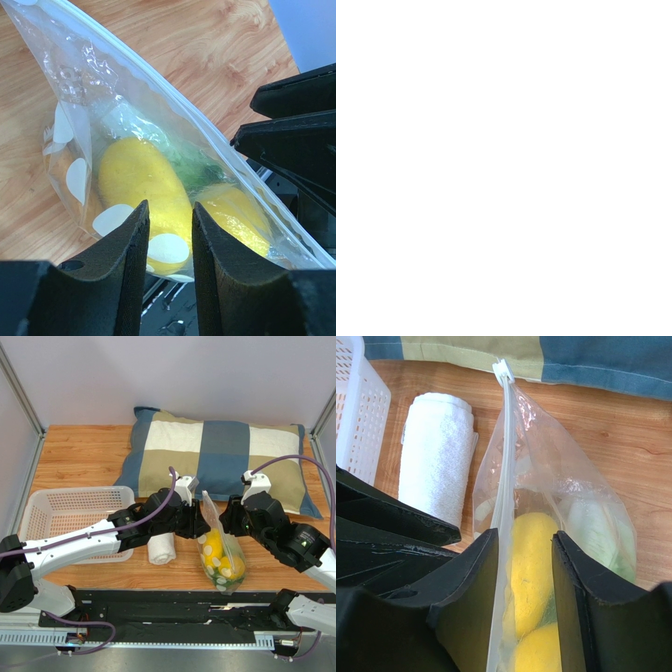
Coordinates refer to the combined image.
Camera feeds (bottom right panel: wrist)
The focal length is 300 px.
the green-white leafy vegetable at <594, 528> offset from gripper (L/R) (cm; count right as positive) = 6.6
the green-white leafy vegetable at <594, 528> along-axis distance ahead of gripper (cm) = 7.9
